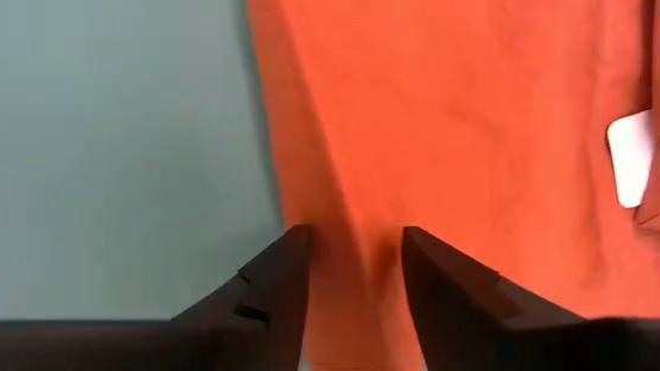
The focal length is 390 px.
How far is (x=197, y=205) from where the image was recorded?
10.7 centimetres

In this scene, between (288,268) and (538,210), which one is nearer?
(288,268)

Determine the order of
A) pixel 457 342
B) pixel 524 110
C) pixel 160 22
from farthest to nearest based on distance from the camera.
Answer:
pixel 524 110 → pixel 160 22 → pixel 457 342

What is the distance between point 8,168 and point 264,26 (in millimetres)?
76

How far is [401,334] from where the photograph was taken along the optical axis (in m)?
0.12

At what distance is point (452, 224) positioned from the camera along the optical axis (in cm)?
13.0

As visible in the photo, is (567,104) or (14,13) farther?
(567,104)

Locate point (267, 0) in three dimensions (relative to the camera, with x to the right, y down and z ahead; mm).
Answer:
(-18, -52, 107)

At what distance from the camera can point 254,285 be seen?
7.0cm

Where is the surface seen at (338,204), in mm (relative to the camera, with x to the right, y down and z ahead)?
(2, 5, 114)

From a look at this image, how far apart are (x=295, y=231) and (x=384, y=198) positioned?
34 mm

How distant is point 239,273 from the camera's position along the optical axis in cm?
7.5

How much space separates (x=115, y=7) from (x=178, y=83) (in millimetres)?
24

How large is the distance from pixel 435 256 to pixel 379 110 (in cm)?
5.3

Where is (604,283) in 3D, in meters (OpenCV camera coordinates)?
(0.111, 0.039, 0.160)

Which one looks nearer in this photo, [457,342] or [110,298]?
[457,342]

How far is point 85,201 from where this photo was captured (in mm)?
99

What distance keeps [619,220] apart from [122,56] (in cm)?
19.2

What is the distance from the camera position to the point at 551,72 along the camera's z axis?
0.474 ft

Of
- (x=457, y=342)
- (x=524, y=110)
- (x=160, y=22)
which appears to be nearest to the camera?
(x=457, y=342)

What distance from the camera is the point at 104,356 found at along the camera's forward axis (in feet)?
0.11

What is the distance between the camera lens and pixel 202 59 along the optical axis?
0.10 m

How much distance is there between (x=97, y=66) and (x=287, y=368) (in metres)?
0.09
